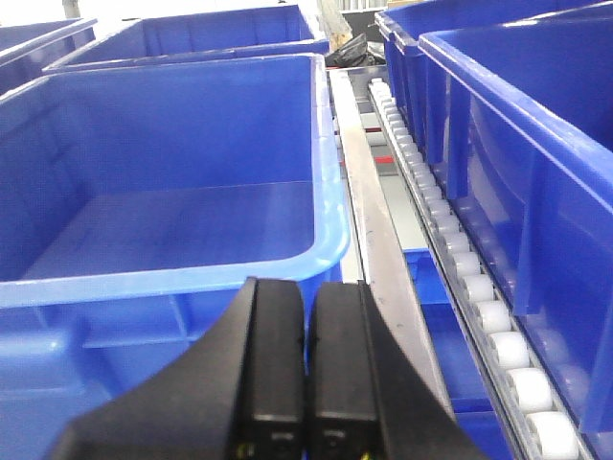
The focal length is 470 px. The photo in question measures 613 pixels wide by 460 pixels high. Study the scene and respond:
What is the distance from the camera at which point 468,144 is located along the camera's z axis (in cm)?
46.6

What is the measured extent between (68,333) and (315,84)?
0.31 m

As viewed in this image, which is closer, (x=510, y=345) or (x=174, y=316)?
(x=174, y=316)

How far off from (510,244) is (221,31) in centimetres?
79.5

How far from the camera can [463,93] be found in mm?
454

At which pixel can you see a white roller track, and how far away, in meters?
(450, 249), 0.482 meters

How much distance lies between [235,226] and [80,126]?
228 mm

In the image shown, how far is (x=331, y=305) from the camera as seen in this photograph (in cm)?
10.7

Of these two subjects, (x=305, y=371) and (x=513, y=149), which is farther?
(x=513, y=149)

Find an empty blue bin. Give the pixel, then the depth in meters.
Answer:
(173, 220), 0.555 meters

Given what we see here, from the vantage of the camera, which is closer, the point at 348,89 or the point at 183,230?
the point at 183,230

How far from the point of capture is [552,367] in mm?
328

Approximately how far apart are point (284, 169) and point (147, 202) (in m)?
0.18

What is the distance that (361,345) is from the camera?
0.301ft

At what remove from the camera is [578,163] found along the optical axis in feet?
0.78

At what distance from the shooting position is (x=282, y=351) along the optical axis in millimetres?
92

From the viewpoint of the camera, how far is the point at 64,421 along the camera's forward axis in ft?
0.79

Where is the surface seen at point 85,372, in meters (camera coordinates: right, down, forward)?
(-0.086, 0.067, 0.195)

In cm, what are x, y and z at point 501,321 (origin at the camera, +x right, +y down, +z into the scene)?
(16.7, 9.1, 38.5)

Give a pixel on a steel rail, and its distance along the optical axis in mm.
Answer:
(369, 212), 500 mm
